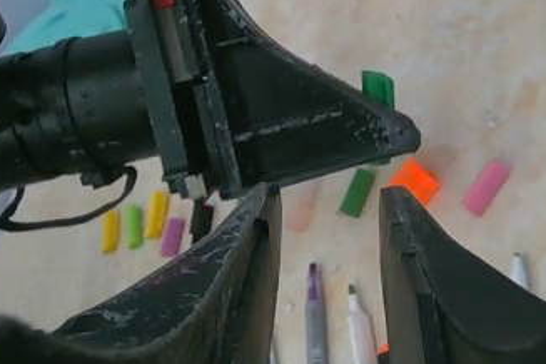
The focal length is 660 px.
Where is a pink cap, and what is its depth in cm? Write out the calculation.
Location: (495, 174)
Opposite edges: (470, 210), (503, 162)
Apparent size = sqrt((503 - 470)**2 + (210 - 162)**2) = 58 px
True size ~ 3.1 cm
Distance from the camera = focal length * true size / apparent size = 660 * 3.1 / 58 = 35.3 cm
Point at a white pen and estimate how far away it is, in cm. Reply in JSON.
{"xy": [366, 359], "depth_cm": 35.1}
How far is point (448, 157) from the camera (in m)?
0.378
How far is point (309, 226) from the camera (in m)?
0.431
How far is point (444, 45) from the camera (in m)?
0.413
